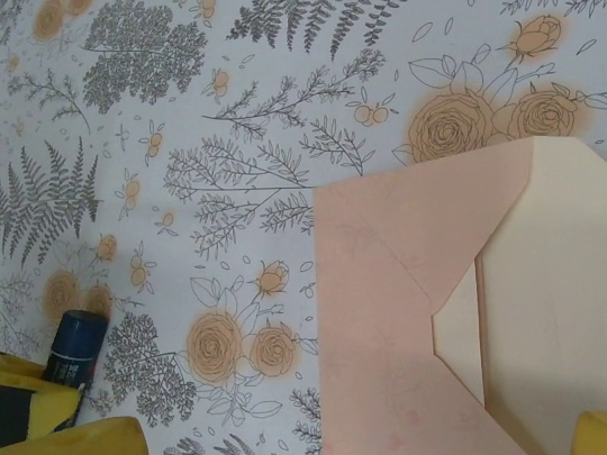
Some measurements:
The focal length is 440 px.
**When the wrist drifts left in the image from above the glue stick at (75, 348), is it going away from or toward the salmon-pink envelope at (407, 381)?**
Away from.

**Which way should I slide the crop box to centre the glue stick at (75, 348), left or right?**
Left.

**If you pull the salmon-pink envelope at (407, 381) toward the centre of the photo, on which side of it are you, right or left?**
Left.

